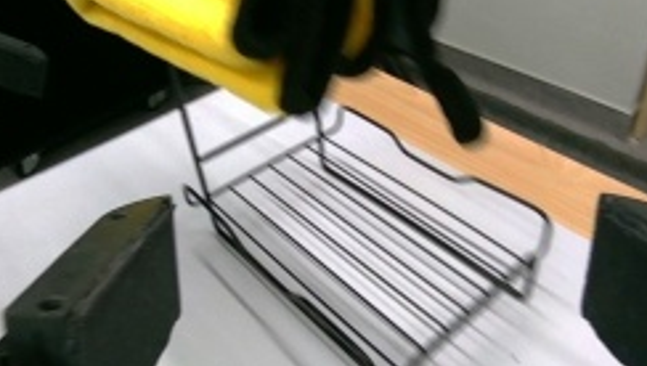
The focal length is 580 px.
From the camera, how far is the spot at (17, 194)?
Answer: 18.9 in.
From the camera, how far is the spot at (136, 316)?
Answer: 3.2 in.
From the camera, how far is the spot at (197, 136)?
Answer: 20.8 in.
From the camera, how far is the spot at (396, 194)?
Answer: 17.6 in.
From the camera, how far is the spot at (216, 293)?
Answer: 15.2 in.
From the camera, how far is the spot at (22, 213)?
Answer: 18.2 in.
